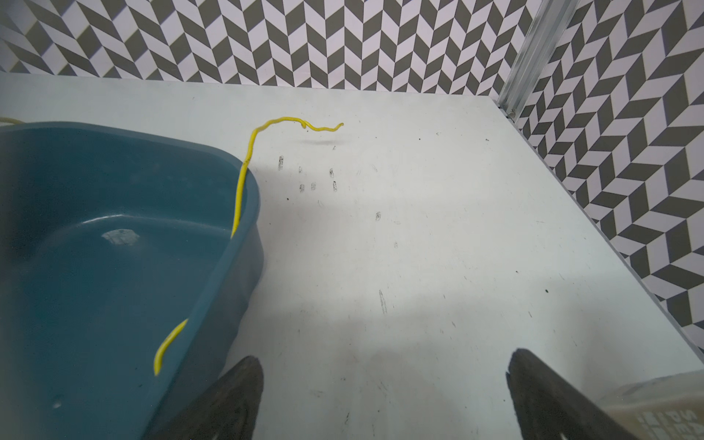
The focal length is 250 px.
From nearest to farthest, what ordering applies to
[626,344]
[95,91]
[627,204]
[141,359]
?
1. [141,359]
2. [626,344]
3. [627,204]
4. [95,91]

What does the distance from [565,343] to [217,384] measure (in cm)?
22.1

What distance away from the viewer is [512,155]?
0.349 metres

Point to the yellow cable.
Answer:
(239, 198)

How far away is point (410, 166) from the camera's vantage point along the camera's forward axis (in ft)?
1.018

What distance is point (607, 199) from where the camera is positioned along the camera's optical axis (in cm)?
31.5

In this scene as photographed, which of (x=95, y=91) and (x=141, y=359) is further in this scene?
(x=95, y=91)

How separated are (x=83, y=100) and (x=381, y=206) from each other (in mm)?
430

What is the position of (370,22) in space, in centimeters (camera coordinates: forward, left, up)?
(37.4, 0.1, 29.4)

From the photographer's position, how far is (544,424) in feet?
0.244

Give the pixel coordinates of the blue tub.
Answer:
[244,267]

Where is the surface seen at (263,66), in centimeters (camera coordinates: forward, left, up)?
(39.7, 17.5, 24.4)

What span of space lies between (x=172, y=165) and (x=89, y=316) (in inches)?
4.28

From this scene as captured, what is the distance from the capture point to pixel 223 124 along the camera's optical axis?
326mm

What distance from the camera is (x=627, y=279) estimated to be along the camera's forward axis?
22.4cm

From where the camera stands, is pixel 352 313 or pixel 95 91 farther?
pixel 95 91

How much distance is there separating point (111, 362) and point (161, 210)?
109mm

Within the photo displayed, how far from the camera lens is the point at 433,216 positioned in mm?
258

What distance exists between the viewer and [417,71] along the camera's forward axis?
0.431 meters
